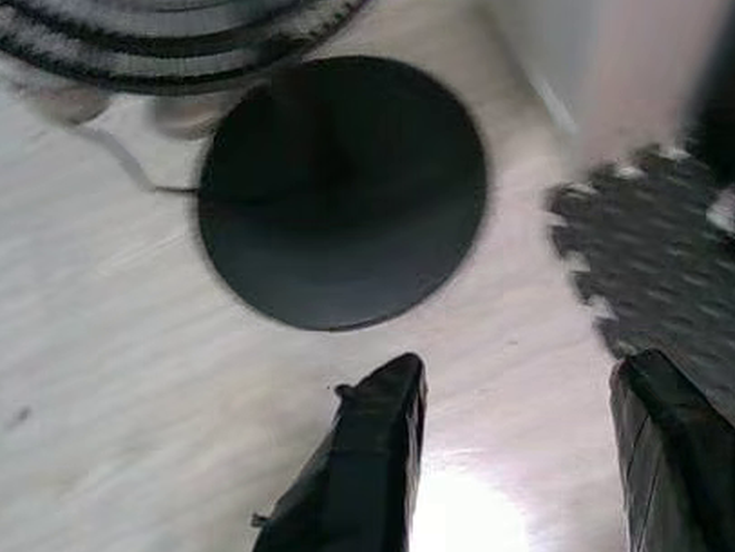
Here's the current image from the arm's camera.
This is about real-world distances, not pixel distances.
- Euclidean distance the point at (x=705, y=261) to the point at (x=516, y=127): 10 inches
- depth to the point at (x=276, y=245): 31 inches
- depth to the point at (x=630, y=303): 27 inches
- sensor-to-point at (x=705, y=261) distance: 27 inches
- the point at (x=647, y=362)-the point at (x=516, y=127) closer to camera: the point at (x=647, y=362)
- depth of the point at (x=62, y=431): 31 inches
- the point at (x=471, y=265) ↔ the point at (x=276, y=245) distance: 8 inches
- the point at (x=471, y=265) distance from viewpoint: 29 inches
